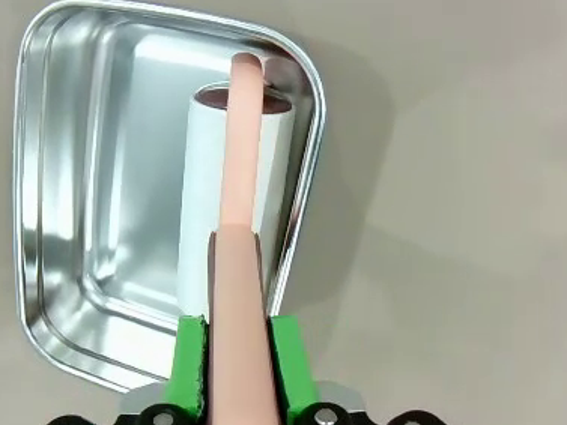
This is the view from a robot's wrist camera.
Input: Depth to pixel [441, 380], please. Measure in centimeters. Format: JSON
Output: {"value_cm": 28.9}
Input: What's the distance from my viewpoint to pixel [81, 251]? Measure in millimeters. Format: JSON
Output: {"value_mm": 290}
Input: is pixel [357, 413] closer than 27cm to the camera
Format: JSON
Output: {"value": true}
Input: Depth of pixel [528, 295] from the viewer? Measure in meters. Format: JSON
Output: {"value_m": 0.261}
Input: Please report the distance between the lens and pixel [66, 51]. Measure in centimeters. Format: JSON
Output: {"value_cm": 22.8}
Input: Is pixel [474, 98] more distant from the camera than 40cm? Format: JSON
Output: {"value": false}
